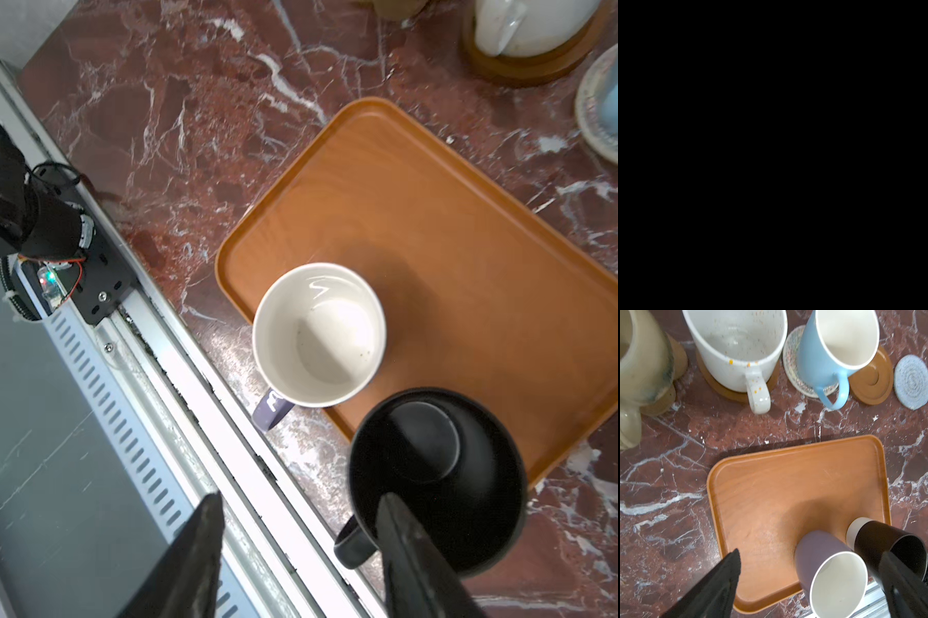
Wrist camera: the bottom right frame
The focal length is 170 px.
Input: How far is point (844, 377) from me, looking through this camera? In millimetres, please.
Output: 190 mm
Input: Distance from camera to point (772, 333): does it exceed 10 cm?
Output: yes
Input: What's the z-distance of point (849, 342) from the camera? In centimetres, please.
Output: 22.6 cm
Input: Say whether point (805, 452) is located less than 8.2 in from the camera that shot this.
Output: no
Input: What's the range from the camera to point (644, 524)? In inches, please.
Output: 10.2 in
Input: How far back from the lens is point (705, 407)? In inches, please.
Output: 10.4 in
